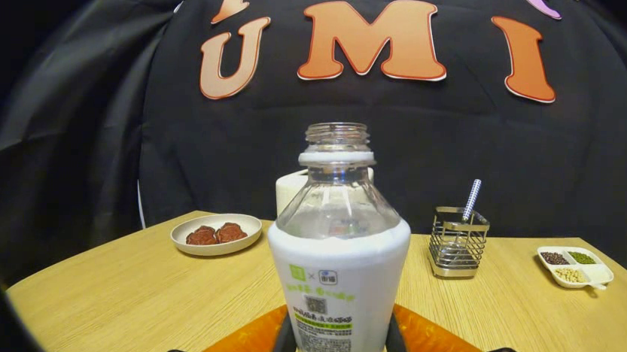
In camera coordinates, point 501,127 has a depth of 40.5cm.
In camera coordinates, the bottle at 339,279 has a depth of 7.7cm.
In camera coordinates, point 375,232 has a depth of 8.1cm.
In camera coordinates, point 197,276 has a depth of 29.4cm.
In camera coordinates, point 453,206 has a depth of 46.6cm.
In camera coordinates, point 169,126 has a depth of 79.3cm.
